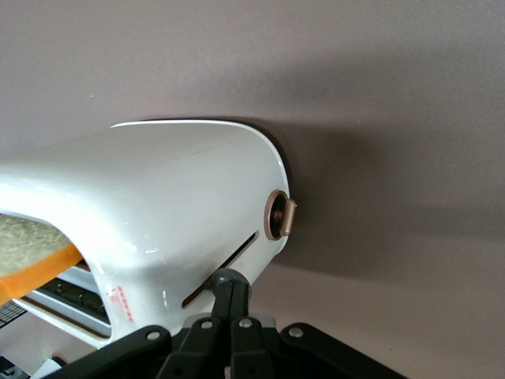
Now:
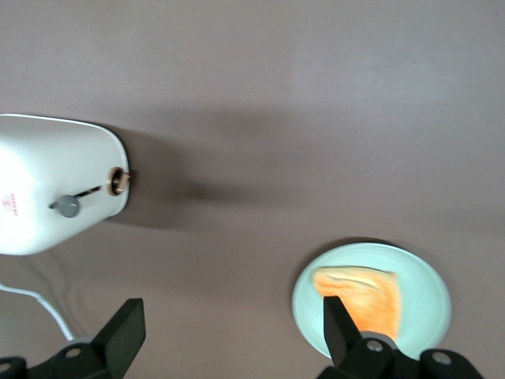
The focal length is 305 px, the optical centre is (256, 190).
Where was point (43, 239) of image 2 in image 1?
hidden
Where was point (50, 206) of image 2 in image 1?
[185, 303]
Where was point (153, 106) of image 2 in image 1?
[327, 71]
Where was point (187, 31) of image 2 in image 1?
out of view
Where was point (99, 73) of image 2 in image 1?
[230, 32]
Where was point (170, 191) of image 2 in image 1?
[361, 219]
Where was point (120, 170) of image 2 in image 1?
[282, 195]
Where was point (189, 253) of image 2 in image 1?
[397, 317]
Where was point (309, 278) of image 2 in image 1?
out of view
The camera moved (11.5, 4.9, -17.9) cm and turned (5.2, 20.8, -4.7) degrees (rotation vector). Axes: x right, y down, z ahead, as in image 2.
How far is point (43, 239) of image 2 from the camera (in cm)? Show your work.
Match in image 1: hidden, so can't triangulate
Depth by eye ≈ 31.6 cm
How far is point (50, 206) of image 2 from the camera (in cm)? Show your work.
Match in image 1: (185, 303)
Lens distortion: small
Without the rotation = (185, 303) rotated by (-5.2, -20.8, 4.7) degrees = (31, 348)
Shift in y = 348 − 206 = 142 px
Pixels from centre = 348 − 190 = 158 px
Depth = (focal length × move down − pixels from centre × move ahead) ÷ shift = (305 × 4.9 − 158 × (-17.9)) ÷ 142 = (1494.5 − (-2828.2)) ÷ 142 = 4322.7 ÷ 142 = 30.4 cm
